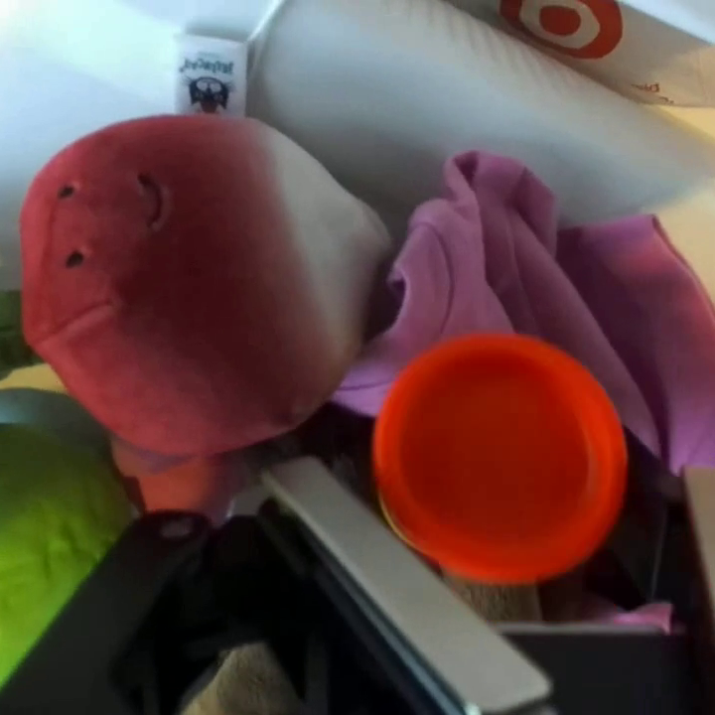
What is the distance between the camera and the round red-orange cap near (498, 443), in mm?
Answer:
Roughly 129 mm from the viewpoint.
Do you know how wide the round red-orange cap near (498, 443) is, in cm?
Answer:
roughly 4.3 cm
